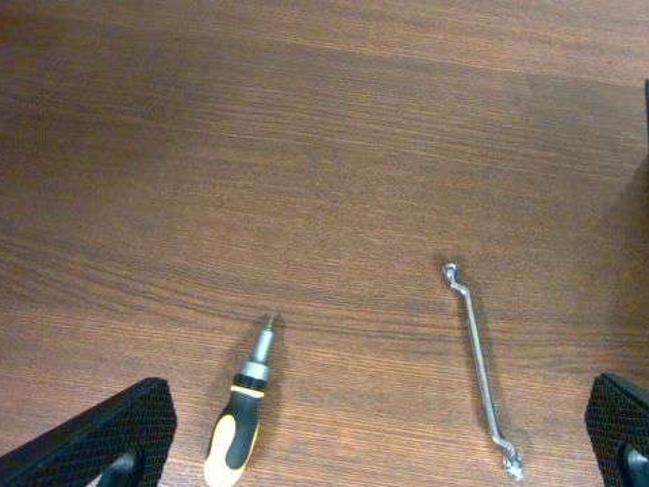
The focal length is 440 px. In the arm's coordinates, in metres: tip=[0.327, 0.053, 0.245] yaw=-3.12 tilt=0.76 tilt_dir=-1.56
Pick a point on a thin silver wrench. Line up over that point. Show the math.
Thin silver wrench: at (513, 466)
Where the gripper would land: (378, 386)
Error right in the picture ≈ 0.097 m
Error up in the picture ≈ -0.054 m
Picture right, in the arm's axes = (cos(yaw), sin(yaw)) = (cos(-3.12), sin(-3.12)) = (-1.000, -0.022)
Picture up, in the arm's axes = (-sin(yaw), cos(yaw)) = (0.022, -1.000)
Move = error right × picture right + error up × picture up = 0.097 × (-1.000, -0.022) + (-0.054) × (0.022, -1.000) = (-0.098, 0.052) m
Goal = tip + move = (0.327, 0.053) + (-0.098, 0.052) = (0.229, 0.105) m
Distance to move = √((-0.098)² + 0.052²) = 0.111 m
Lined up before moving (within 0.02 m)? 0.111 ≥ 0.02, so no
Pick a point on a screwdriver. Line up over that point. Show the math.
Screwdriver: at (237, 426)
Where the gripper would land: (378, 386)
Error right in the picture ≈ -0.098 m
Error up in the picture ≈ -0.027 m
Picture right, in the arm's axes = (cos(yaw), sin(yaw)) = (cos(-3.12), sin(-3.12)) = (-1.000, -0.022)
Picture up, in the arm's axes = (-sin(yaw), cos(yaw)) = (0.022, -1.000)
Move = error right × picture right + error up × picture up = -0.098 × (-1.000, -0.022) + (-0.027) × (0.022, -1.000) = (0.097, 0.029) m
Goal = tip + move = (0.327, 0.053) + (0.097, 0.029) = (0.424, 0.082) m
Distance to move = √(0.097² + 0.029²) = 0.101 m
Lined up before moving (within 0.02 m)? 0.101 ≥ 0.02, so no
